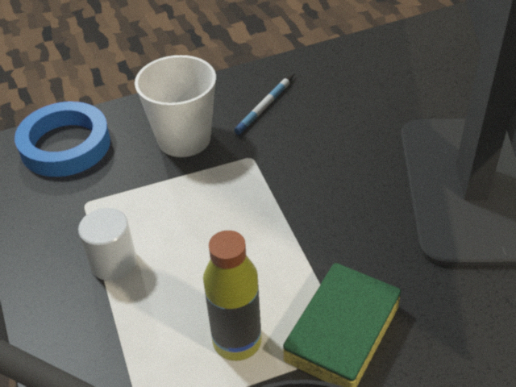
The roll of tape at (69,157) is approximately 106 mm in width.
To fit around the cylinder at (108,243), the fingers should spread 47 mm.
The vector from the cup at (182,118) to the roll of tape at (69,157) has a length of 140 mm.
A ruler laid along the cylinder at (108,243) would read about 72 mm.
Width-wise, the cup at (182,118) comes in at 81 mm.
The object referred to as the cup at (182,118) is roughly 115 mm long.
